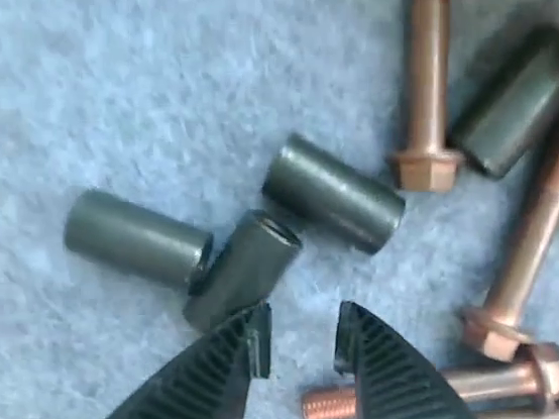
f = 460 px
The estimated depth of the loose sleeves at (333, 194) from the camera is 0.114m.
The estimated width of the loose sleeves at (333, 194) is 0.017m.
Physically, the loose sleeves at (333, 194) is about 0.035m in length.
